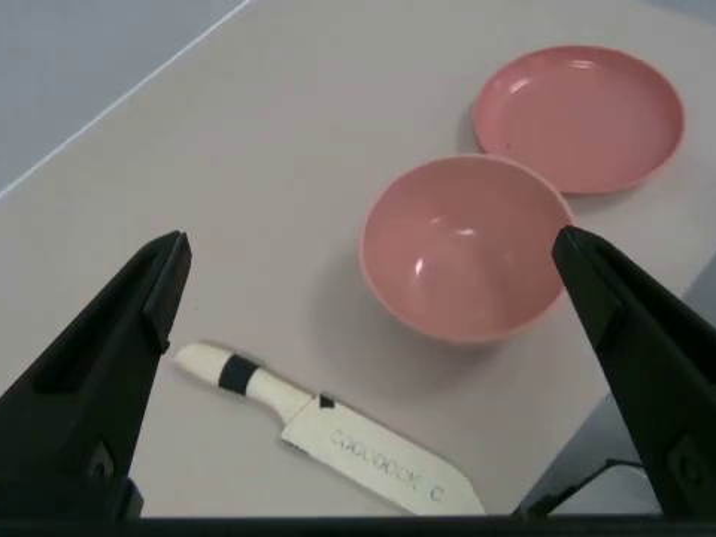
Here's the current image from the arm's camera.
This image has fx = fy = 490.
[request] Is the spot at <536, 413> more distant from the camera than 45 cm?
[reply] no
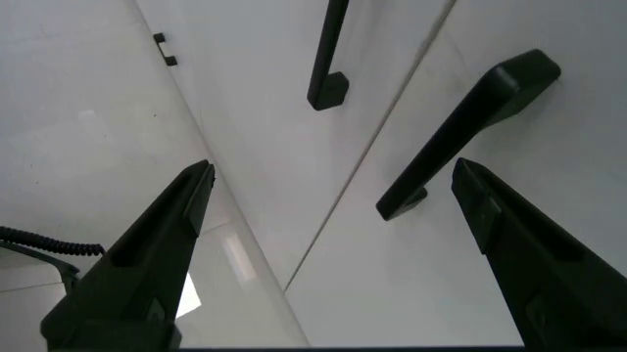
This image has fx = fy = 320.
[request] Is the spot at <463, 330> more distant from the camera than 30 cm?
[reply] no
